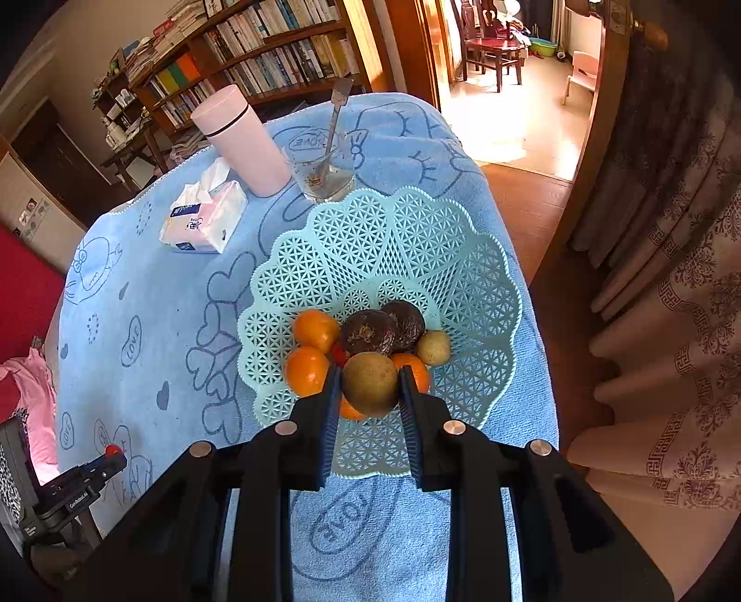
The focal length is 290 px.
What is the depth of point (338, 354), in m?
0.21
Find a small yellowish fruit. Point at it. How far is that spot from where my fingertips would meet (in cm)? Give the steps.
Where the fingertips would meet: at (369, 382), depth ≈ 12.9 cm
Small yellowish fruit: at (434, 347), depth ≈ 18.7 cm
Forward = object depth - fingertip depth = 18.7 - 12.9 = 5.8 cm
Right of the fingertips ≈ 4.4 cm
Down from the fingertips ≈ -0.7 cm
Straight-line distance = sqrt(forward^2 + right^2 + down^2) = sqrt(5.8^2 + 4.4^2 + (-0.7)^2) = 7.3 cm
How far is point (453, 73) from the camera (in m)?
1.75
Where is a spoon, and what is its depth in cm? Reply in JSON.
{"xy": [334, 125], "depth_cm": 26.5}
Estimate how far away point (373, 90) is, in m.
0.83
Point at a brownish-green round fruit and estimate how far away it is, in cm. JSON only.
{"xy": [369, 382], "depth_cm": 10.5}
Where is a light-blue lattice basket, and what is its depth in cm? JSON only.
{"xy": [407, 250], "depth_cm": 23.4}
